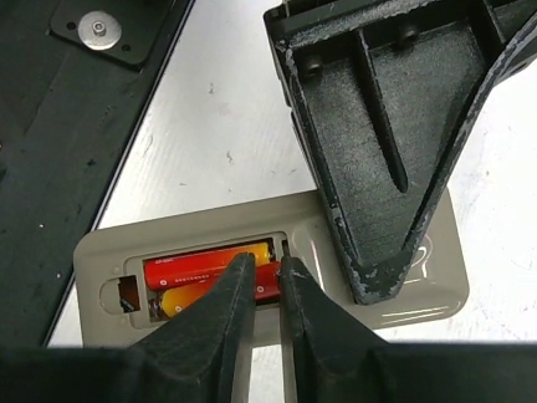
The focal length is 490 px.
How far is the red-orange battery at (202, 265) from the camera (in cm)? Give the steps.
Real size ≈ 4.1 cm
Endpoints: (146, 276), (268, 254)
Apparent size = √((268 - 146)² + (276 - 254)²) = 124 px
Distance from the camera = focal length · real size / apparent size = 490 · 4.1 / 124 = 16.2 cm
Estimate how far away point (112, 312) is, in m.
0.163
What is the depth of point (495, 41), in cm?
14.1
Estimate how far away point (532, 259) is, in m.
0.399
